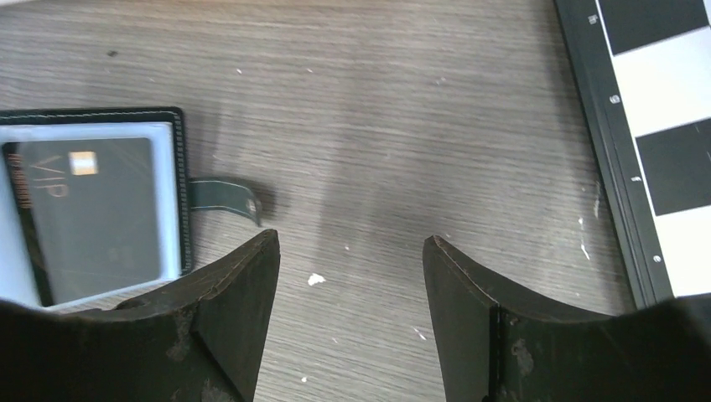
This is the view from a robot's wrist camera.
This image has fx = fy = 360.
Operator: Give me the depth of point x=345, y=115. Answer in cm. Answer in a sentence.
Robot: Point x=345, y=115 has a depth from the camera of 20.2cm.
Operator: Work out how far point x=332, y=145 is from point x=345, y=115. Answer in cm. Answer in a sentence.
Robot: Going straight from point x=332, y=145 to point x=345, y=115 covers 1.8cm.
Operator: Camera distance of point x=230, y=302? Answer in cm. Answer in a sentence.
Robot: Point x=230, y=302 appears at a camera distance of 9.2cm.
